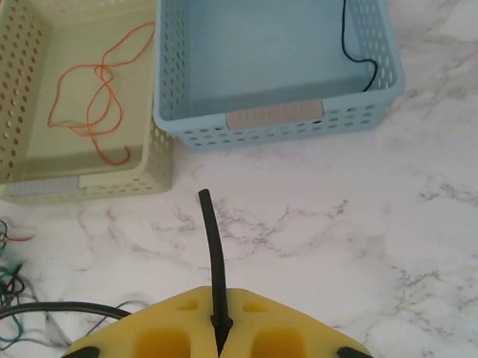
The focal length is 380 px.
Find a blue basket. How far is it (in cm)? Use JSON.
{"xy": [254, 70], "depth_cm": 42.6}
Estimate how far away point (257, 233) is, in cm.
36.1
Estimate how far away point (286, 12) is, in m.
0.444
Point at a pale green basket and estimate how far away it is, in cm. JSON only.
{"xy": [67, 11], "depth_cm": 51.4}
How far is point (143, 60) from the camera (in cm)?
47.3
